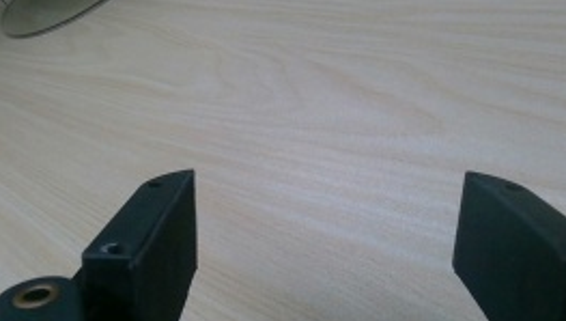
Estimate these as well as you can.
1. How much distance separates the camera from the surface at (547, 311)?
around 69 mm
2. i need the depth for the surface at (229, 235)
around 161 mm
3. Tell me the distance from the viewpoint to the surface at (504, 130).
around 149 mm
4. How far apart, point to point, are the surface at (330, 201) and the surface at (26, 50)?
around 272 mm
